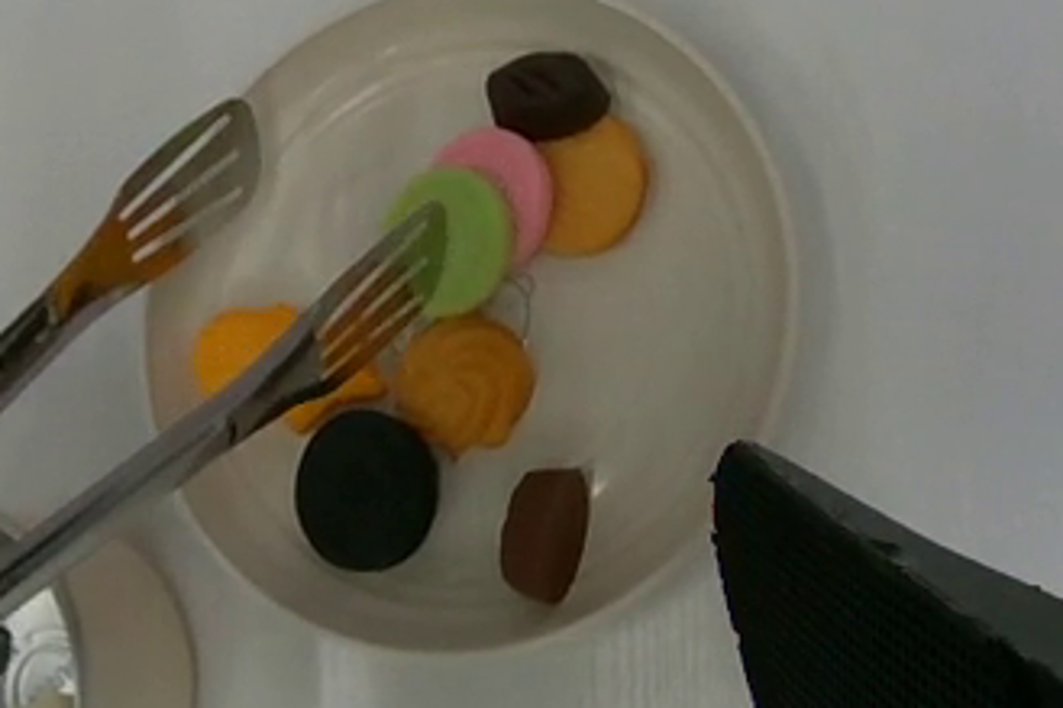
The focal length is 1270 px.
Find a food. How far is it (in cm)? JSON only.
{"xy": [466, 373], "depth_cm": 36.3}
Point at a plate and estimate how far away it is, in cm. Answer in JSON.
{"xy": [660, 341], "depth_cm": 35.4}
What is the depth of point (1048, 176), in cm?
32.4
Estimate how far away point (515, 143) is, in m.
0.369
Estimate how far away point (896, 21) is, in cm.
34.9
